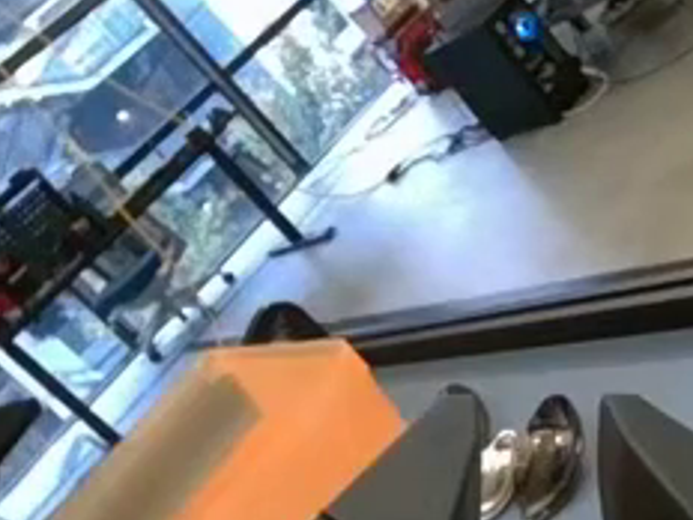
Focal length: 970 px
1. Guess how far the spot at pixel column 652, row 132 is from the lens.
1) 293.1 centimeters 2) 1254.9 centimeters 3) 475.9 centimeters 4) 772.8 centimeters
1) 293.1 centimeters
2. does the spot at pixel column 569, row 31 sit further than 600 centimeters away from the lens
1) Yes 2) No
2) No
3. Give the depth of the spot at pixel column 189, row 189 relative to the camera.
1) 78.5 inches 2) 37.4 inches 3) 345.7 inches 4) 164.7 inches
4) 164.7 inches
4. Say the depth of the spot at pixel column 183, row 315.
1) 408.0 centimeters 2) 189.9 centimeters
1) 408.0 centimeters
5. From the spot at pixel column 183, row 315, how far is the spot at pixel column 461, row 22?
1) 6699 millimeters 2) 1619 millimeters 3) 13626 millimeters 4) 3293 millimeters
2) 1619 millimeters
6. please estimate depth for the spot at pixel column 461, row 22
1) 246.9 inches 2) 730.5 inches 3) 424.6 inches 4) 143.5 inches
4) 143.5 inches
